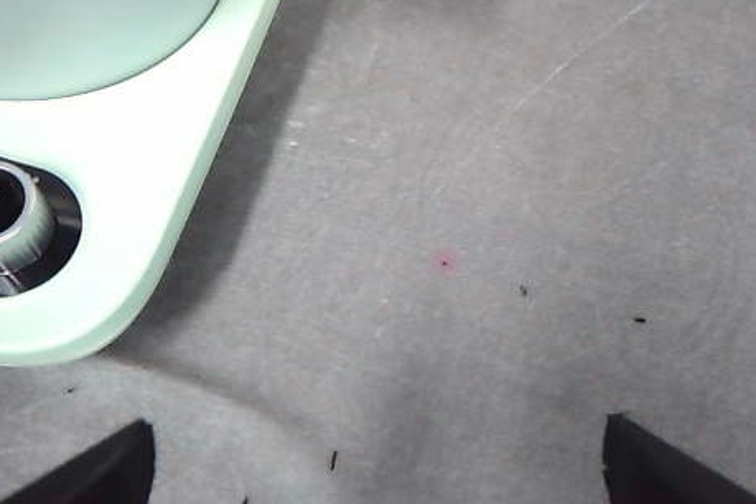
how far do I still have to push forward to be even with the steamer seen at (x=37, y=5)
Roughly 15 cm.
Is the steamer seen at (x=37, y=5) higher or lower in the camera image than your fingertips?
The steamer seen at (x=37, y=5) is higher in the camera image.
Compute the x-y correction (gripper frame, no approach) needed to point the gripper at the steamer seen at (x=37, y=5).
You'd move 11 cm left and 6 cm up.
